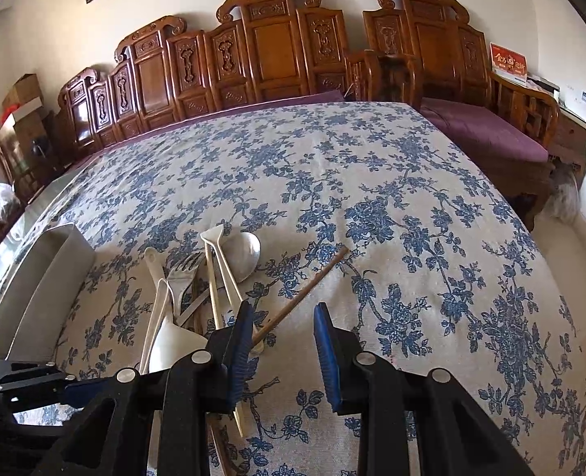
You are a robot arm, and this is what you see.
[INFO] depth offset the spot at pixel x=383, y=229 relative to the spot at pixel x=260, y=338: 0.063 m
[INFO] measured distance the spot at pixel x=73, y=255 to the spot at pixel x=373, y=355: 0.321 m
[INFO] distance from camera to the spot at pixel x=373, y=355: 0.079 m
[INFO] the spot at pixel x=275, y=235 distance from lens: 0.240 m
[INFO] closer one (the spot at pixel x=194, y=228, the spot at pixel x=409, y=243): The spot at pixel x=409, y=243
[INFO] depth reading for the spot at pixel x=73, y=255: 0.216 m
